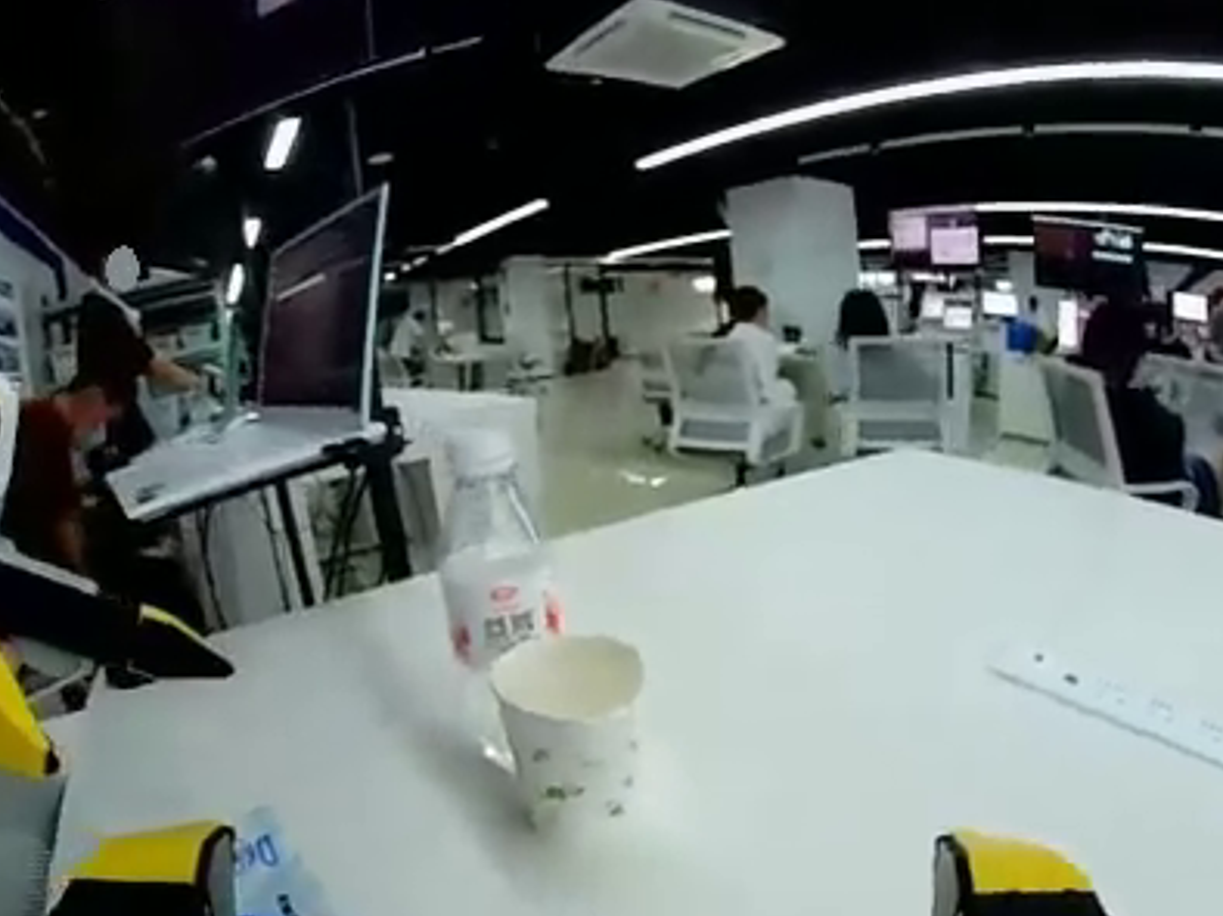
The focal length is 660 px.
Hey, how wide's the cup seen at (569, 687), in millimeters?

56 millimeters.

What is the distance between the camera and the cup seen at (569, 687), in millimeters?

284 millimeters.

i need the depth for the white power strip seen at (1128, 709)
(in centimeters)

29.7 centimeters.

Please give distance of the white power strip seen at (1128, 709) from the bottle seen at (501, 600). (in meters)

0.397 meters.

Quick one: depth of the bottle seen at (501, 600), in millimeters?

314 millimeters.

